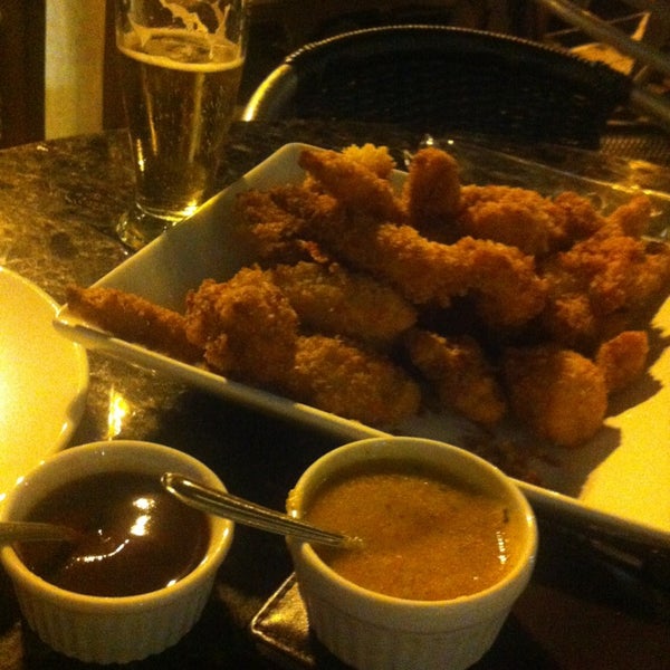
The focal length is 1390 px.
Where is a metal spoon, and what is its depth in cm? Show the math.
Location: (248, 513)
Endpoints: (161, 481), (357, 544)
Apparent size = sqrt((357 - 161)^2 + (544 - 481)^2) = 206 px
Physical size: about 7.5 cm
Distance = focal length * physical size / apparent size = 1390 * 7.5 / 206 = 50.6 cm
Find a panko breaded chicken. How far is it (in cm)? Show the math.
Location: (434, 266)
Endpoints: (305, 226), (544, 299)
Apparent size = sqrt((544 - 305)^2 + (299 - 226)^2) = 250 px
Physical size: about 11.6 cm
Distance = focal length * physical size / apparent size = 1390 * 11.6 / 250 = 64.5 cm
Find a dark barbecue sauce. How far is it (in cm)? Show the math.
Location: (117, 535)
Endpoints: (19, 546), (209, 533)
Apparent size = sqrt((209 - 19)^2 + (546 - 533)^2) = 190 px
Physical size: about 7.0 cm
Distance = focal length * physical size / apparent size = 1390 * 7.0 / 190 = 51.2 cm
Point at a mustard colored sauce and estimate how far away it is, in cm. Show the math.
Location: (414, 533)
Endpoints: (307, 510), (510, 555)
Apparent size = sqrt((510 - 307)^2 + (555 - 510)^2) = 208 px
Physical size: about 7.8 cm
Distance = focal length * physical size / apparent size = 1390 * 7.8 / 208 = 52.1 cm
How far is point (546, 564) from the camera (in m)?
0.564
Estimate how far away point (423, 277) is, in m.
0.636
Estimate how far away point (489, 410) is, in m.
0.625
